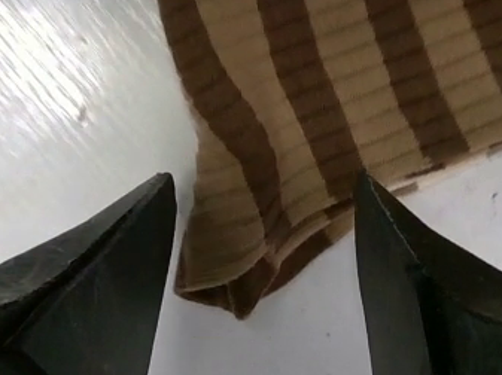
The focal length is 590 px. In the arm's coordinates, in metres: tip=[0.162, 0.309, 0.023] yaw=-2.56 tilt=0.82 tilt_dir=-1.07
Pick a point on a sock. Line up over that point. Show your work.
Sock: at (420, 18)
Where the gripper would land: (262, 191)
Offset right in the picture ≈ 0.041 m
Offset up in the picture ≈ 0.045 m
Picture right, in the arm's axes = (cos(yaw), sin(yaw)) = (cos(-2.56), sin(-2.56)) = (-0.836, -0.549)
Picture up, in the arm's axes = (-sin(yaw), cos(yaw)) = (0.549, -0.836)
Move = offset right × picture right + offset up × picture up = 0.041 × (-0.836, -0.549) + 0.045 × (0.549, -0.836) = (-0.010, -0.060) m
New position = tip + move = (0.162, 0.309) + (-0.010, -0.060) = (0.152, 0.249) m
Length of the move = √((-0.010)² + (-0.060)²) = 0.061 m
Already lined up (within 0.02 m)? 0.061 ≥ 0.02, so no
